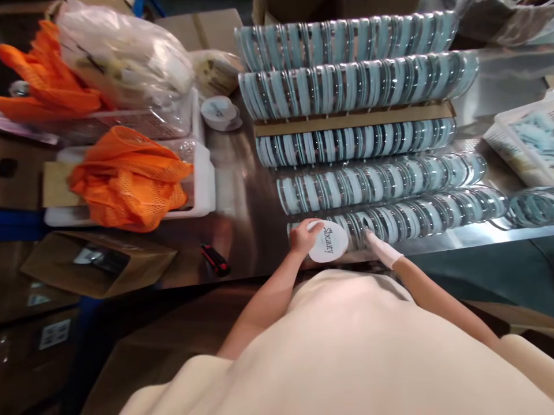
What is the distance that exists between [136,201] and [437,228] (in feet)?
2.665

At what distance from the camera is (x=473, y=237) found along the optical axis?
1.634 ft

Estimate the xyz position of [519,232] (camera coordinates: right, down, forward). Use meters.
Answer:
(0.836, 0.118, 0.447)

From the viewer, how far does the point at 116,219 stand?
55.9 centimetres

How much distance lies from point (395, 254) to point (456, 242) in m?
0.363

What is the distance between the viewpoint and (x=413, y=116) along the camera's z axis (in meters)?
0.508

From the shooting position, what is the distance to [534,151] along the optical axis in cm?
40.0

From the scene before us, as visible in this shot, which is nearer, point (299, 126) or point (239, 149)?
point (299, 126)

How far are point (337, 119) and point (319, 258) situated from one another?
1.889 ft

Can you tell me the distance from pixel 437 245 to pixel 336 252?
0.390 metres

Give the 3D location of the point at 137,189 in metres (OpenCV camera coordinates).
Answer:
(-0.341, -0.060, 0.579)

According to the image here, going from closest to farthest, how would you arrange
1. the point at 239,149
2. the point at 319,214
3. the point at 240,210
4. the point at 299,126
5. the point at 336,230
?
the point at 336,230 < the point at 299,126 < the point at 319,214 < the point at 240,210 < the point at 239,149

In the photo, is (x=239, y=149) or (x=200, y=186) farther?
(x=239, y=149)

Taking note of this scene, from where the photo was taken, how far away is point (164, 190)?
0.630m

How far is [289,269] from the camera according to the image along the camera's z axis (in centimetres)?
42.8

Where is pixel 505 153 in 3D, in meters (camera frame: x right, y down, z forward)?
(0.819, -0.264, 0.482)

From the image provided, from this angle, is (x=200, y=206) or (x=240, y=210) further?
(x=240, y=210)

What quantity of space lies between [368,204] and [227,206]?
0.543 m

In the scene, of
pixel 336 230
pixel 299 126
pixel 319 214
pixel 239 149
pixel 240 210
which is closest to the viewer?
pixel 336 230

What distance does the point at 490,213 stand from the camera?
0.405m

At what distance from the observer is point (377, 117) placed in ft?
1.751

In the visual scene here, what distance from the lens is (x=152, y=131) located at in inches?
25.10

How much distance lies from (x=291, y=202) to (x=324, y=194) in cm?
10.6
